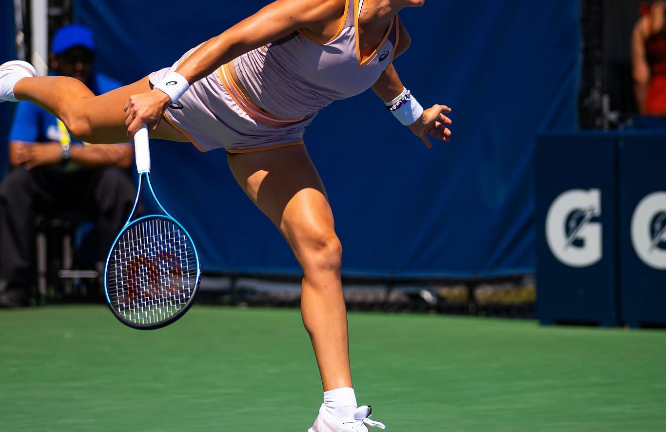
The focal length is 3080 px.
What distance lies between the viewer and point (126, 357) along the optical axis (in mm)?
16681

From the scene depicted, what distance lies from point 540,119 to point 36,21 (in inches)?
199

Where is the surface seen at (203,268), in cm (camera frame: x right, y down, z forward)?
(-94, 38, 2229)

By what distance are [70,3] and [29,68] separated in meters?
10.3

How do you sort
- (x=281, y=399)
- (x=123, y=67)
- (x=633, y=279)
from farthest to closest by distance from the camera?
(x=123, y=67) > (x=633, y=279) > (x=281, y=399)

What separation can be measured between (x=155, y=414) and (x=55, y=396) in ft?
3.74

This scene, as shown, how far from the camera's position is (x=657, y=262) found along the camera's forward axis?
18.3 m

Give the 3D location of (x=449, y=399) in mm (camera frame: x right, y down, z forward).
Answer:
(518, 814, 13696)

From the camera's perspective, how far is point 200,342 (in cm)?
1803

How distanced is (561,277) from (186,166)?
13.0 ft

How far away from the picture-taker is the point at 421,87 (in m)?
20.4

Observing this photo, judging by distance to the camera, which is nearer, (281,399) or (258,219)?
(281,399)

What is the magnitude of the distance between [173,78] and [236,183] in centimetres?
1235

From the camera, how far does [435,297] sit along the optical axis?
835 inches

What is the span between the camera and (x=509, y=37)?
65.8ft

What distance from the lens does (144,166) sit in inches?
385

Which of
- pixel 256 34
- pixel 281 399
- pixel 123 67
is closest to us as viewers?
pixel 256 34

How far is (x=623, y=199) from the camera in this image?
18.6 meters

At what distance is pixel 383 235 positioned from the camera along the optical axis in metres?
20.8

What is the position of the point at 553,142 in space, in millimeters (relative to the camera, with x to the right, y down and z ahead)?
(1356, -453, 18965)

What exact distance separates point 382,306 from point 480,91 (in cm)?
194

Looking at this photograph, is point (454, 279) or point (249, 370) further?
point (454, 279)
